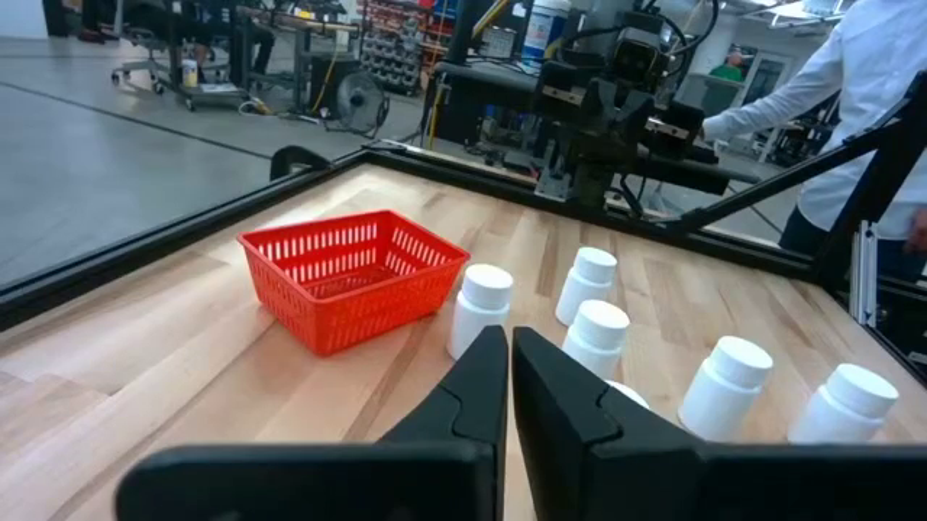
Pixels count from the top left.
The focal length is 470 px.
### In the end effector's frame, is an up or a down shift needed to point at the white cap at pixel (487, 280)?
down

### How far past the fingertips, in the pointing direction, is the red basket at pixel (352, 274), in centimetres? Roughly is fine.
37

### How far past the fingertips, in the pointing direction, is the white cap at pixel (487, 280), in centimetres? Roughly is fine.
23

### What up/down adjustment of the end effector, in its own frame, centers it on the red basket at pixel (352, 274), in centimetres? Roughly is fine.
down 12

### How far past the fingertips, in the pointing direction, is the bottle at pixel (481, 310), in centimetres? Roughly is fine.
22

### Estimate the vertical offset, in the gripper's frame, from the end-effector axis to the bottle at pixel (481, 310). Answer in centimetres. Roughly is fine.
down 10

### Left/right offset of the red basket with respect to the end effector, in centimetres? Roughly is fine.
left 13

